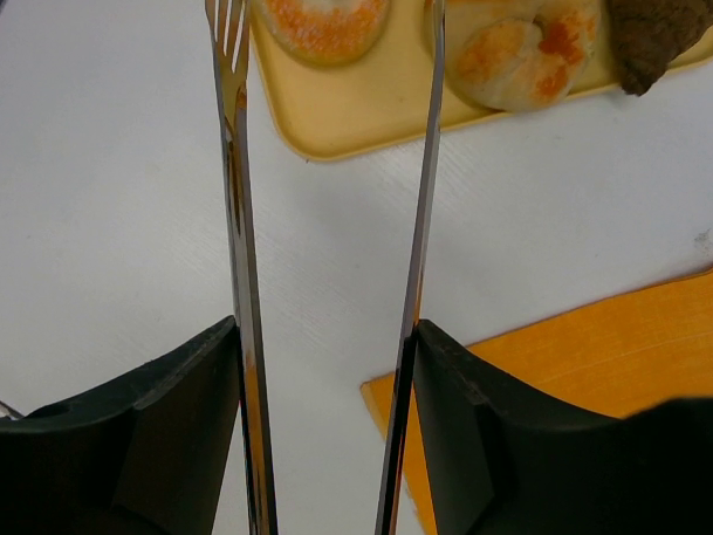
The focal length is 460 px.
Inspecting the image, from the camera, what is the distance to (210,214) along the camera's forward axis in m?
0.328

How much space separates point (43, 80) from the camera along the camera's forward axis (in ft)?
1.012

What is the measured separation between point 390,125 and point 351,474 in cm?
27.6

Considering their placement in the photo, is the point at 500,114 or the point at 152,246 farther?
the point at 152,246

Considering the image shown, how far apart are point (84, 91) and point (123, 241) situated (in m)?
0.106

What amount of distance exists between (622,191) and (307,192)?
0.221m

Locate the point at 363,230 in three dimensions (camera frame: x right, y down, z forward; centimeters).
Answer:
(0.5, -2.7, 33.0)

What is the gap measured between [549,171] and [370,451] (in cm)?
25.4

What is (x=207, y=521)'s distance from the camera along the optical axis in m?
0.110

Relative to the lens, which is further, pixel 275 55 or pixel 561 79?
pixel 275 55

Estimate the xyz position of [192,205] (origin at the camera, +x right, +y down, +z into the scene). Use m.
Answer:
(-0.118, -0.045, 0.326)

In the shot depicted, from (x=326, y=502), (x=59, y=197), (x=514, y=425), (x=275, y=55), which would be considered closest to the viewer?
(x=514, y=425)

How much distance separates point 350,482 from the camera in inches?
14.82

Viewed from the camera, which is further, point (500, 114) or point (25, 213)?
point (25, 213)

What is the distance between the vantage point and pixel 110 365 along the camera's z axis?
0.354m

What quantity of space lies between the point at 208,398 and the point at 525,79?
253 millimetres

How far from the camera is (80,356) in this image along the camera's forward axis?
1.157ft

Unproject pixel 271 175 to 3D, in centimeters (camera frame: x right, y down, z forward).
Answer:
(-6.0, -6.5, 32.1)

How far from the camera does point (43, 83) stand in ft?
1.014

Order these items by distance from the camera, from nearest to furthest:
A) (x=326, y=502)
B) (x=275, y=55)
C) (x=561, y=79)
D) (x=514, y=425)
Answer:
(x=514, y=425) < (x=561, y=79) < (x=275, y=55) < (x=326, y=502)

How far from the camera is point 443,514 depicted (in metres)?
0.105

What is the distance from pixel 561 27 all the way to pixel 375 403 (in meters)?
0.286

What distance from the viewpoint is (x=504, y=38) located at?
0.258 meters
